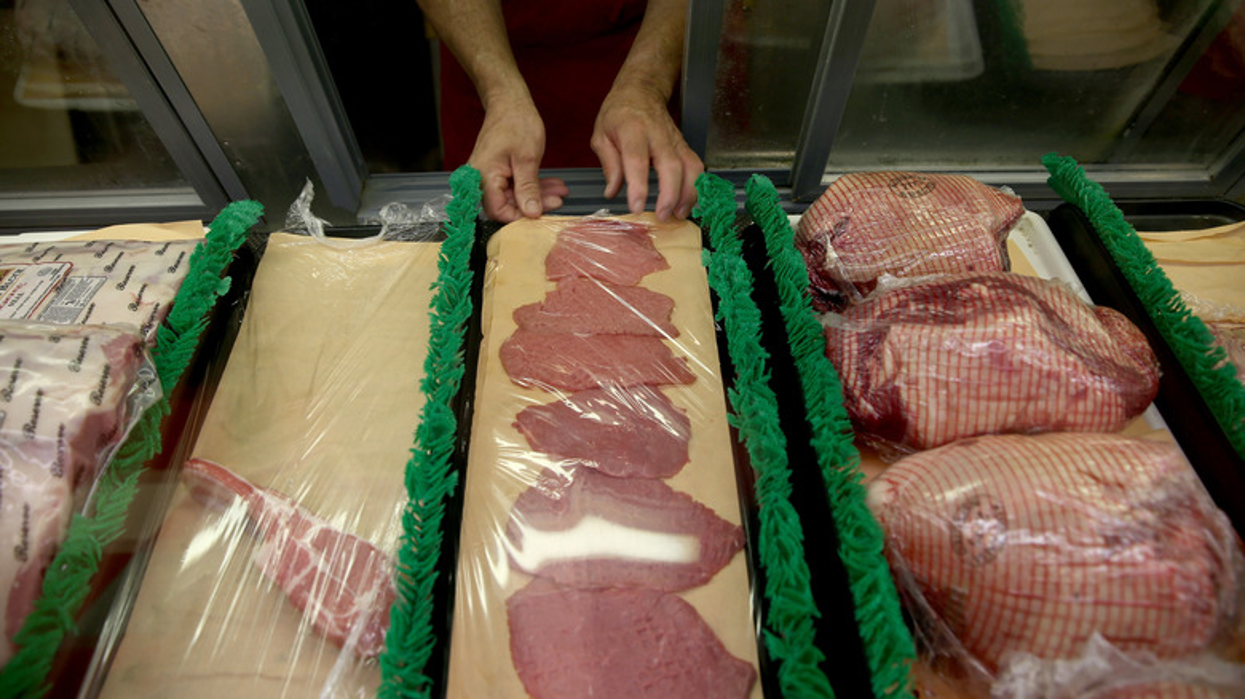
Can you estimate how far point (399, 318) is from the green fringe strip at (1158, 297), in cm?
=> 73.2 cm
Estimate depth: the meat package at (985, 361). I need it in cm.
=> 61.0 cm
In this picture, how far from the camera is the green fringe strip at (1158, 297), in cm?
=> 70.8 cm
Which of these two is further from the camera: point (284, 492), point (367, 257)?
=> point (367, 257)
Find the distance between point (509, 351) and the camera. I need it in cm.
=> 71.3 cm
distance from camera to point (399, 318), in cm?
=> 77.8 cm
